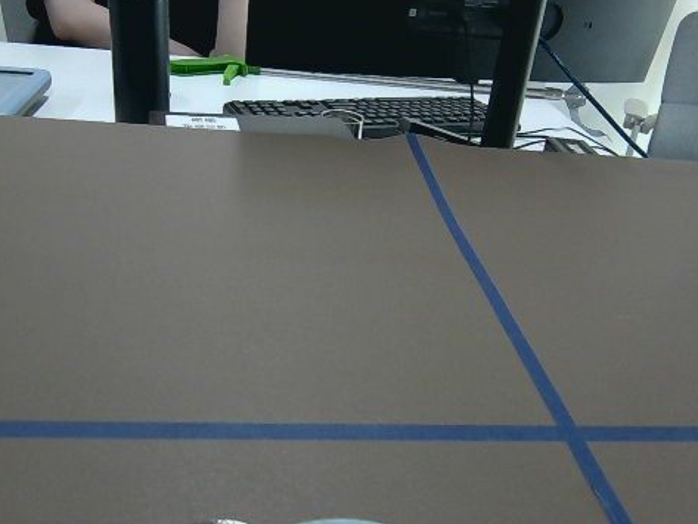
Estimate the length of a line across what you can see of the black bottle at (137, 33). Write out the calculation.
True span ≈ 6.6 cm
Opposite edges: (112, 34), (168, 32)
Apparent span = √((168 - 112)² + (34 - 32)²) = 56 px
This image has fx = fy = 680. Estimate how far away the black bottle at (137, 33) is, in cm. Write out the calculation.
Depth = focal length · true span / apparent span = 680 · 6.6 / 56 = 80.1 cm
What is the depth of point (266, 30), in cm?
70.8
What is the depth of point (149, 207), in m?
0.488
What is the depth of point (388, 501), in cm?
28.0
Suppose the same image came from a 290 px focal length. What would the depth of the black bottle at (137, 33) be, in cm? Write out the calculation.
Depth = focal length · true span / apparent span = 290 · 6.6 / 56 = 34.2 cm
